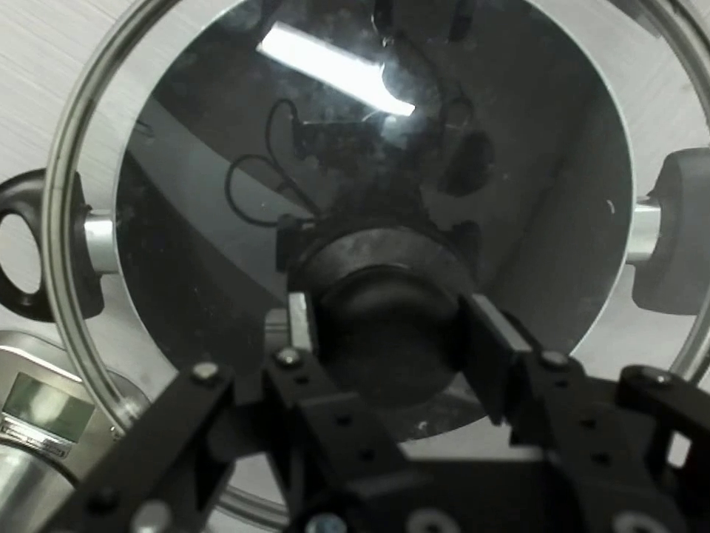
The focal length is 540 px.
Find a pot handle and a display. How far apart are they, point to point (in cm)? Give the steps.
Pot handle: at (15, 198), depth ≈ 25.9 cm
Display: at (38, 402), depth ≈ 40.8 cm
Gap across the image ≈ 14.6 cm
Depth gap = 40.8 - 25.9 = 14.9 cm
Straight-line distance = sqrt(gap across the image^2 + depth gap^2) = sqrt(14.6^2 + 14.9^2) = 20.9 cm
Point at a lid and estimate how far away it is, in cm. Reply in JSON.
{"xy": [492, 143], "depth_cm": 18.4}
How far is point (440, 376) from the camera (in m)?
0.157
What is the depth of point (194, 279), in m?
0.212
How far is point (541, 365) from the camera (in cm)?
12.5
